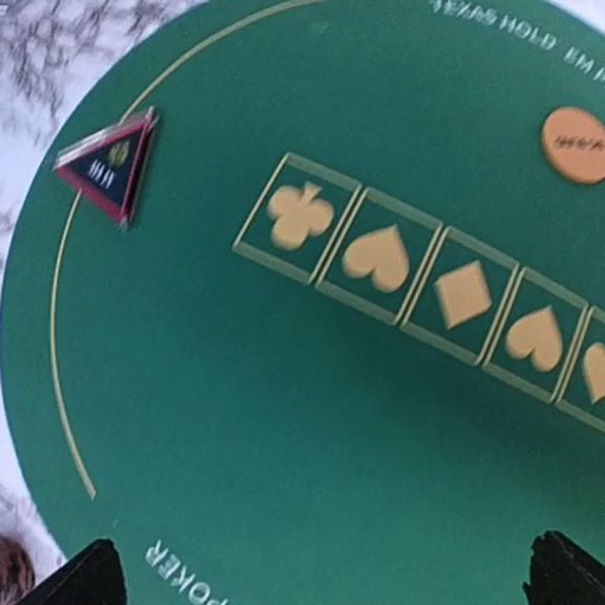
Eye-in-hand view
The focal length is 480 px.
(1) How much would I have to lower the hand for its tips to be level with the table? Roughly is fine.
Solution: 13cm.
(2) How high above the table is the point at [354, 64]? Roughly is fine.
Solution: 0cm.
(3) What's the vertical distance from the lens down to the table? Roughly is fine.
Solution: 23cm.
